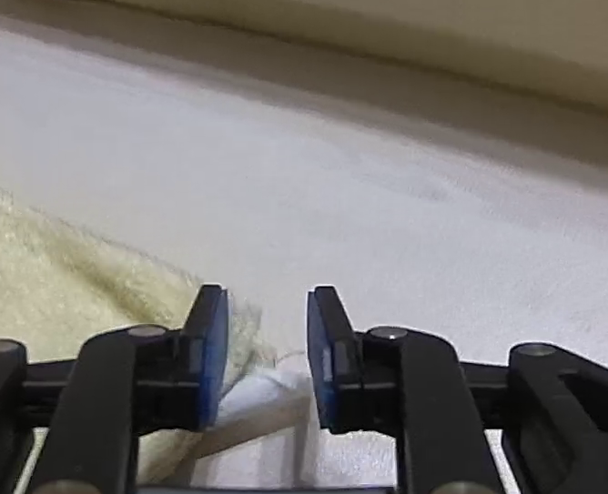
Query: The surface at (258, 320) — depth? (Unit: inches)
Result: 8.1 inches
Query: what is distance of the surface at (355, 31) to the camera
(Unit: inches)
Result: 12.1 inches
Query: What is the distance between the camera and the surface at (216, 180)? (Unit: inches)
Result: 10.3 inches
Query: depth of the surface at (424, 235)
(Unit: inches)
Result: 9.1 inches
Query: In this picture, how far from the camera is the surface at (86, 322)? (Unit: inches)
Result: 8.1 inches
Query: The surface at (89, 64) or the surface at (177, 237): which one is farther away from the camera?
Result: The surface at (89, 64)
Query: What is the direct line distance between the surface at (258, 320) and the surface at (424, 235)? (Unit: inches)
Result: 2.6 inches
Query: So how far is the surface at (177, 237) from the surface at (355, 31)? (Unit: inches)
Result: 5.4 inches
